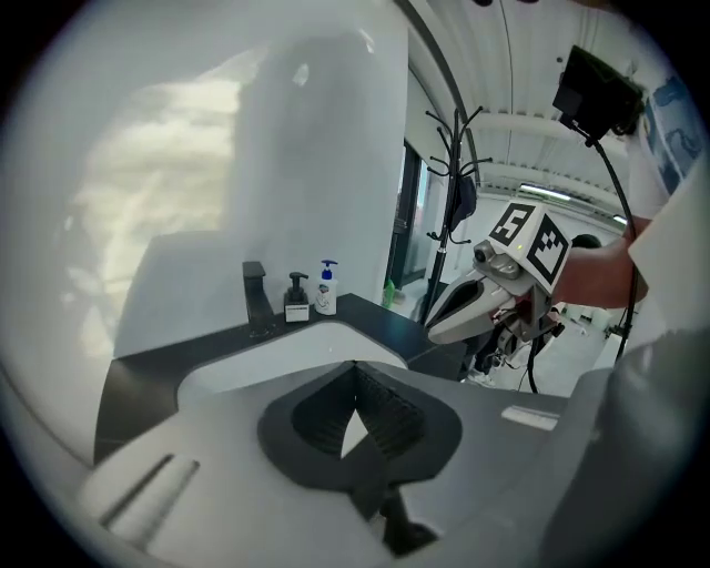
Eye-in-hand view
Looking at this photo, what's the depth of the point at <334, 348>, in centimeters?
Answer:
47.8
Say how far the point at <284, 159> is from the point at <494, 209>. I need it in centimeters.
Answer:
474.0
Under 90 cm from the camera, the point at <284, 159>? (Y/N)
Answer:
Y.
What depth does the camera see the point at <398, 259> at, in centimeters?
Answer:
176.4
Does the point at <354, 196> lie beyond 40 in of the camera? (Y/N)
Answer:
N.
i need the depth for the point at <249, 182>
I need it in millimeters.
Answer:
318
